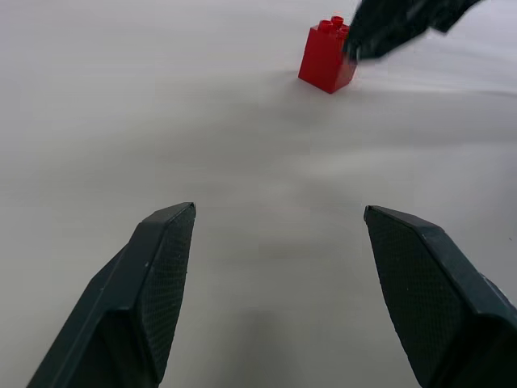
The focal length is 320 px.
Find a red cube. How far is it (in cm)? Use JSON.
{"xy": [328, 57], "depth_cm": 22.9}
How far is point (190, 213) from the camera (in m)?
0.094
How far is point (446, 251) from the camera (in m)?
0.067
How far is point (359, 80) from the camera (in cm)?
25.4
